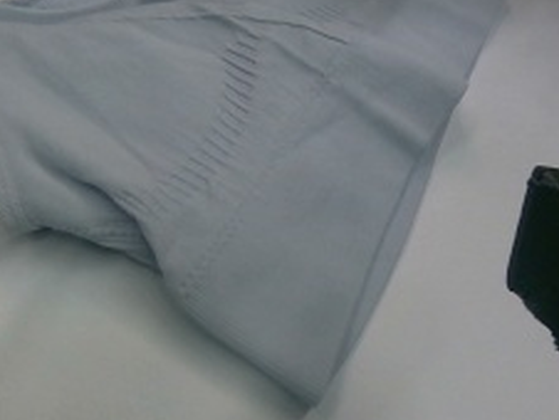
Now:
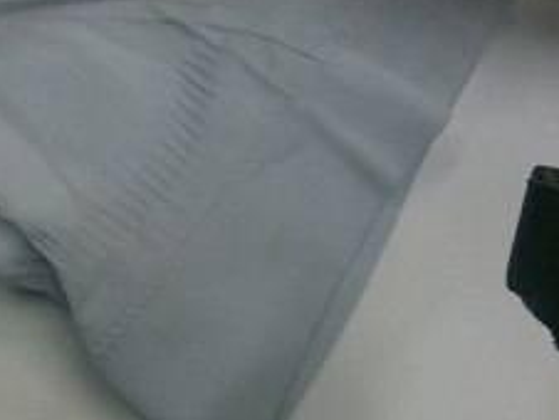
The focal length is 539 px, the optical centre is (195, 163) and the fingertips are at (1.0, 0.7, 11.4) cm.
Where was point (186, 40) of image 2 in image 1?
[228, 32]
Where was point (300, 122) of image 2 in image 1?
[336, 96]
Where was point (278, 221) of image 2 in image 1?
[325, 180]
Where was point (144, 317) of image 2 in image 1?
[221, 261]
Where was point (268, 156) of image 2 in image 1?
[310, 126]
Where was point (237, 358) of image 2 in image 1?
[303, 294]
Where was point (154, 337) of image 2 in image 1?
[231, 277]
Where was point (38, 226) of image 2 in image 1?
[121, 187]
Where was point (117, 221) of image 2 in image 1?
[186, 183]
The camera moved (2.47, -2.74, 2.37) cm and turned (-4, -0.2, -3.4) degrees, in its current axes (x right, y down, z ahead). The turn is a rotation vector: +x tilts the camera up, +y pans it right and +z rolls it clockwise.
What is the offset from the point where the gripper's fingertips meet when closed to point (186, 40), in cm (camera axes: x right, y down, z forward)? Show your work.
Match in image 1: (228, 32)
Lens distortion: small
Corrected for the turn = (228, 32) rotated by (4, 0.2, 3.4) degrees = (240, -6)
Shift in x = 240 − 186 = 54 px
Pixels from centre = 240 − 195 = 45 px
Depth = (focal length × move right − pixels from centre × move ahead) ÷ shift = (539 × 2.47 − 45 × 2.37) ÷ 54 = (1331.33 − 106.65) ÷ 54 = 1224.68 ÷ 54 = 22.7 cm
Right of the camera = (x − centre x) × depth ÷ focal length = (186 − 195) × 22.7 ÷ 539 = -0.4 cm
Down from the camera = (y − centre y) × depth ÷ focal length = (40 − 163) × 22.7 ÷ 539 = -5.2 cm
Offset = (right, down, depth) − fingertips = (-0.4, -5.2, 22.7) − (1.0, 0.7, 11.4) = (-1.4, -5.9, 11.3) cm
Between the fingers? no
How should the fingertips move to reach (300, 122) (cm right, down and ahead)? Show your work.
Match in image 1: (336, 96)
Lens distortion: small
Corrected for the turn = (336, 96) rotated by (4, 0.2, 3.4) degrees = (344, 66)
Shift in y = 66 − 122 = -56 px
Pixels from centre = 66 − 163 = -97 px
Depth = (focal length × move down − pixels from centre × move ahead) ÷ shift = (539 × (-2.74) − (-97) × 2.37) ÷ (-56) = (-1476.86 − (-229.89)) ÷ (-56) = -1246.97 ÷ (-56) = 22.3 cm
Right of the camera = (x − centre x) × depth ÷ focal length = (300 − 195) × 22.3 ÷ 539 = 4.3 cm
Down from the camera = (y − centre y) × depth ÷ focal length = (122 − 163) × 22.3 ÷ 539 = -1.7 cm
Offset = (right, down, depth) − fingertips = (4.3, -1.7, 22.3) − (1.0, 0.7, 11.4) = (3.3, -2.4, 10.9) cm
Between the fingers? no
